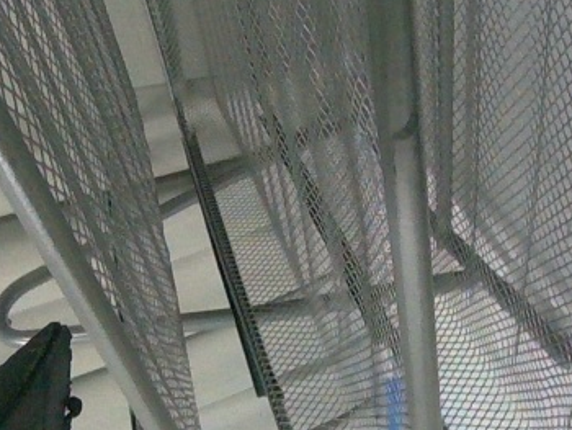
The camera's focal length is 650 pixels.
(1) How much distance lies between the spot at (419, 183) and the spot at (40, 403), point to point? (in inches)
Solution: Best guess: 2.3 inches.
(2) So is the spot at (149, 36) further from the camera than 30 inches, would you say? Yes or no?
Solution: no
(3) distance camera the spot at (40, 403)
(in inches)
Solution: About 3.4 inches from the camera.
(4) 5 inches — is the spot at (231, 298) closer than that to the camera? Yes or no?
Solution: no
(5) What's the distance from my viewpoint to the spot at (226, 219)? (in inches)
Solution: Maybe 13.7 inches.
